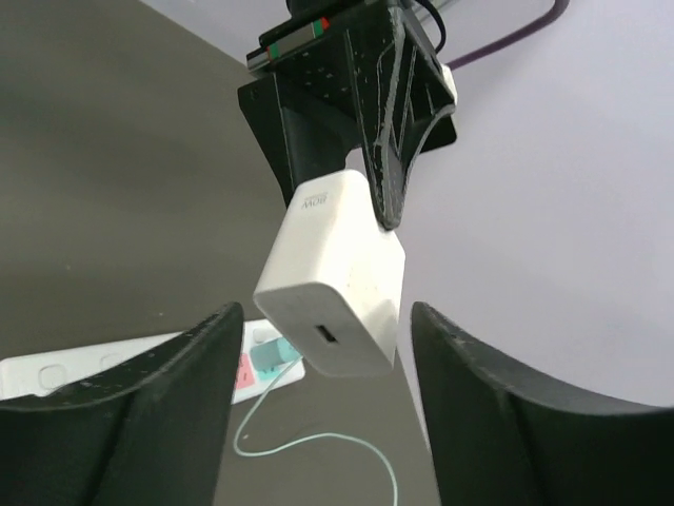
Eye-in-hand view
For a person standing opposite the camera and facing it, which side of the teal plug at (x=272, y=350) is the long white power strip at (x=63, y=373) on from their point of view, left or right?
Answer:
Right.
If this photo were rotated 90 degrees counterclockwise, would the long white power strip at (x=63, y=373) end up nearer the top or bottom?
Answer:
Bottom.
